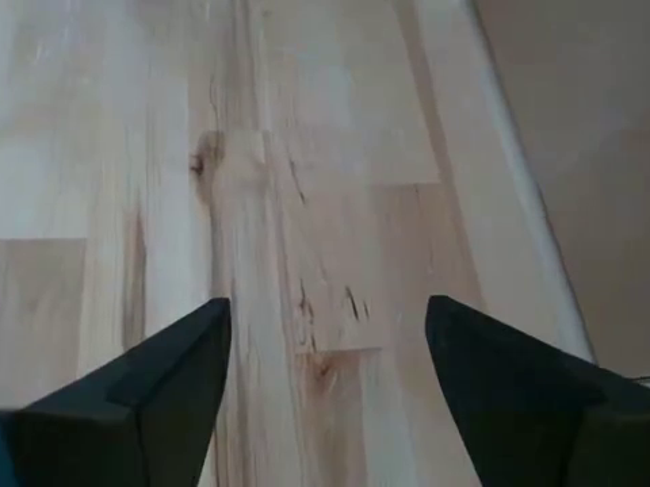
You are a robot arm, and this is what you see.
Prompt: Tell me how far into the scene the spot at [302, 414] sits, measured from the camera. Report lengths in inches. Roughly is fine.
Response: 6 in

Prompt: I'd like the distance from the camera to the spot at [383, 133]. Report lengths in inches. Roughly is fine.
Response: 9 in

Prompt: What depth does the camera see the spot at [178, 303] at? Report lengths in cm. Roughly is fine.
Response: 17 cm

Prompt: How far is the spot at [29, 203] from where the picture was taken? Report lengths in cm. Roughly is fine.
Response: 18 cm

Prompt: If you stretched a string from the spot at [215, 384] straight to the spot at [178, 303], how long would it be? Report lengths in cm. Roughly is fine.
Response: 9 cm

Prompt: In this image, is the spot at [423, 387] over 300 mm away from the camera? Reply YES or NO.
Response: NO

